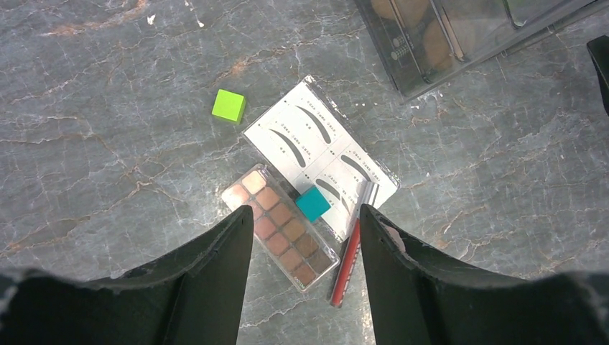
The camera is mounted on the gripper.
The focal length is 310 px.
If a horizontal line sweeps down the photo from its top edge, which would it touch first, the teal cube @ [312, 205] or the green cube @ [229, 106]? The green cube
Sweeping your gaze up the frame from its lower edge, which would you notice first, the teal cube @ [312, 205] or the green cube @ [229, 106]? The teal cube
